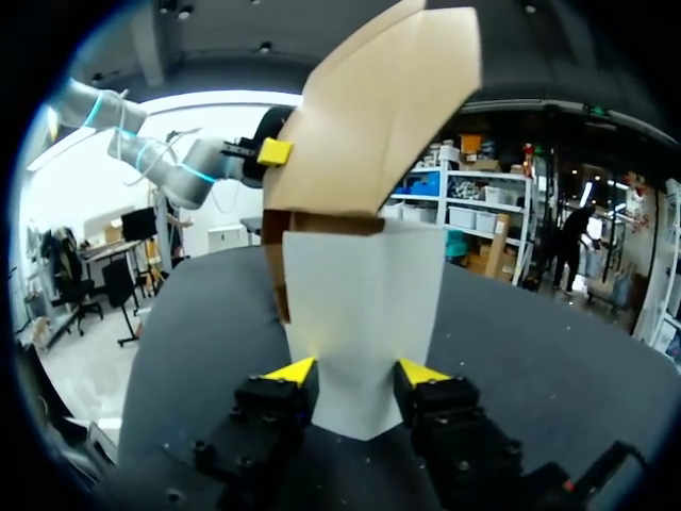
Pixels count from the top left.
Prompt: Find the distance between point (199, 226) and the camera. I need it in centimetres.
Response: 236.2 centimetres.

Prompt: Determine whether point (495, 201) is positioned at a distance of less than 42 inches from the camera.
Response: No.

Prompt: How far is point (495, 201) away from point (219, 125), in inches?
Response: 143.6 inches.

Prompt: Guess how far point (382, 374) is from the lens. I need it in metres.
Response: 0.103 metres.

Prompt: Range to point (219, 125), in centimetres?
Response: 211.7 centimetres.

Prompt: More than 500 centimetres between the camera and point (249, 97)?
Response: No.

